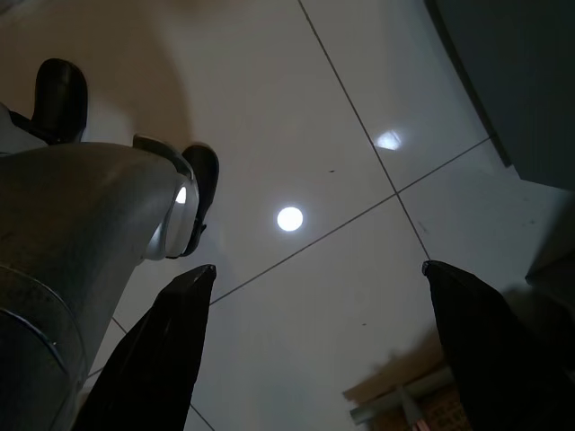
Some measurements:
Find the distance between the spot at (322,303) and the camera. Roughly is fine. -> Around 28 in.
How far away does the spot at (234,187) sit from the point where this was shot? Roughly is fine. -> Close to 25 in.
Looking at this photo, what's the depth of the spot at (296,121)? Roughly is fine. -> Estimated at 24 in.
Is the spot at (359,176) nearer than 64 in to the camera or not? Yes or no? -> yes
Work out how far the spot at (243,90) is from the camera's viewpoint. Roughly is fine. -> The camera is 23 in from the spot at (243,90).
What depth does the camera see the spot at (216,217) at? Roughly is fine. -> 25 in from the camera.
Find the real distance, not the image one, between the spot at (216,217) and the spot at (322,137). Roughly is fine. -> approx 9 in
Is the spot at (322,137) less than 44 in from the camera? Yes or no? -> yes
